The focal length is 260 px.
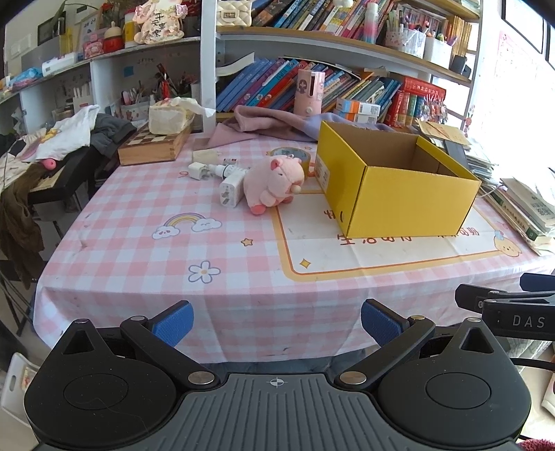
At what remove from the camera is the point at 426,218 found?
1.229ft

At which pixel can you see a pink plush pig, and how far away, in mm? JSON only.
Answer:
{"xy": [273, 183], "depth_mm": 367}

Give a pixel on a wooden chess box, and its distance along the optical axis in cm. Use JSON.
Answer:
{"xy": [152, 146], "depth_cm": 52.6}

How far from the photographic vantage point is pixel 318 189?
0.490 metres

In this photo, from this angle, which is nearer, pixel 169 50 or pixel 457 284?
pixel 457 284

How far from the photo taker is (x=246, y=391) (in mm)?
55

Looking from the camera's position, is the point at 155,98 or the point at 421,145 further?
the point at 155,98

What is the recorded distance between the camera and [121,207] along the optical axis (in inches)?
15.96

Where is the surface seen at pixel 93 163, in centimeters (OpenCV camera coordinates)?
(-52.7, -21.6, 57.5)

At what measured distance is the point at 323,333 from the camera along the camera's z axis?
36.7 centimetres

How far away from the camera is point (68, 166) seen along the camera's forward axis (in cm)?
49.5

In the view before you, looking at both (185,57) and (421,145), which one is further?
(185,57)

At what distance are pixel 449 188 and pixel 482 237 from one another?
0.196 meters

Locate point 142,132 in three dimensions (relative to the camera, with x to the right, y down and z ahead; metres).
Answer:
(-0.371, -0.292, 0.592)

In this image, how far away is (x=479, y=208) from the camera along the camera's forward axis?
1.712 ft

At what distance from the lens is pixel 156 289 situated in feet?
0.934

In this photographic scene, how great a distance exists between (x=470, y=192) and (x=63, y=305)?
68.1 centimetres

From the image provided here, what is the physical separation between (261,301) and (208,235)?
130mm

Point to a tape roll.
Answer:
(289,155)

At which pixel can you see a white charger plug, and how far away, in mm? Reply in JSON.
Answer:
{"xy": [230, 193], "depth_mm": 405}

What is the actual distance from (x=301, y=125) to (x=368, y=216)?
416 millimetres

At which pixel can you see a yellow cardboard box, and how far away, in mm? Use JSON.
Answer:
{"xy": [398, 183], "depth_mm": 324}

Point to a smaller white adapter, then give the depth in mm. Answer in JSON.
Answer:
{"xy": [198, 170], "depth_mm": 475}
